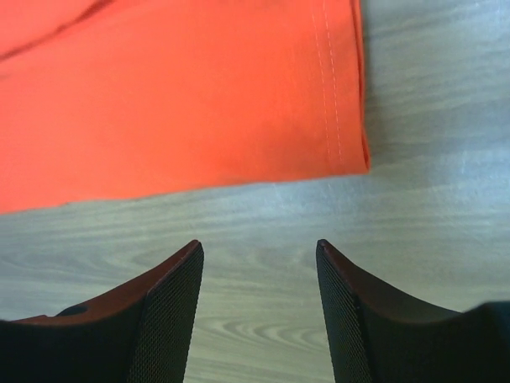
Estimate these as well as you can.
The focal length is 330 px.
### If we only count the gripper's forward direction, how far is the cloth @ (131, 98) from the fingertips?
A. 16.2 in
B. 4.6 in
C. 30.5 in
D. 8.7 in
B

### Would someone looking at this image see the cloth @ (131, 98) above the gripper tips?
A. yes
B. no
A

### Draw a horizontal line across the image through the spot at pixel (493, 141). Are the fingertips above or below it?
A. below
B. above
A

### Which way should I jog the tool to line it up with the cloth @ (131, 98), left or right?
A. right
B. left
B

